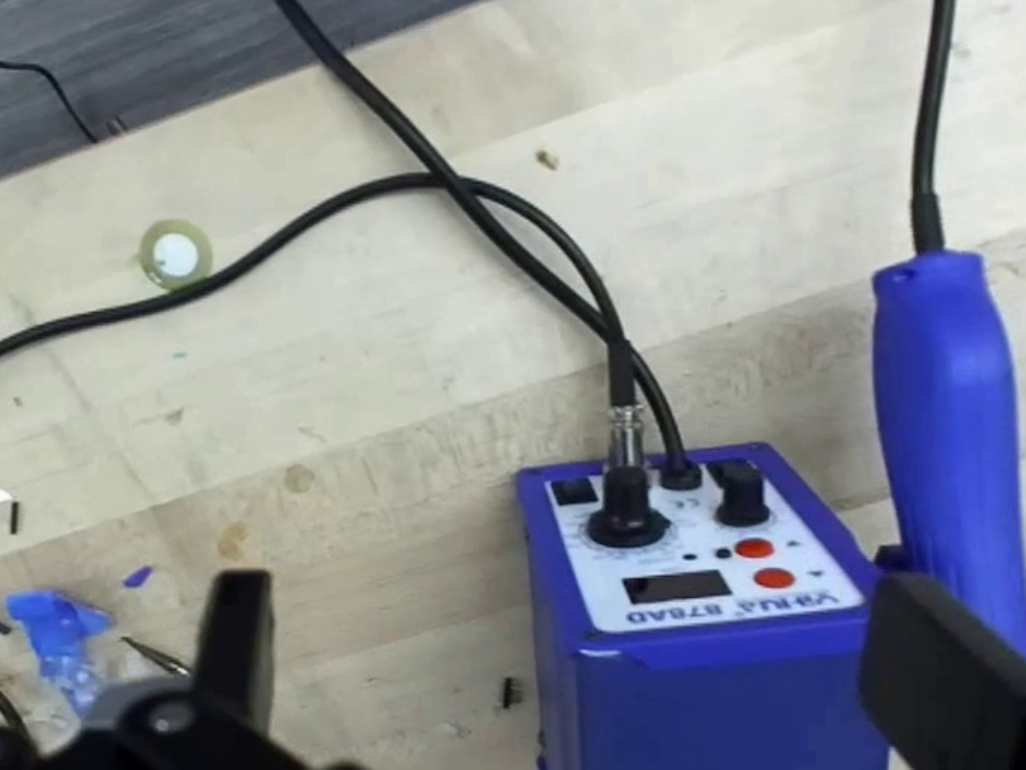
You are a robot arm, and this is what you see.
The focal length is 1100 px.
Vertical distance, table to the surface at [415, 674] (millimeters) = 0
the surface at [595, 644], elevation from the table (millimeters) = 137
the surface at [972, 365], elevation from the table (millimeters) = 89
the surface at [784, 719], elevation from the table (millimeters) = 140
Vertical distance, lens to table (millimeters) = 415
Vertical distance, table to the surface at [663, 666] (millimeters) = 141
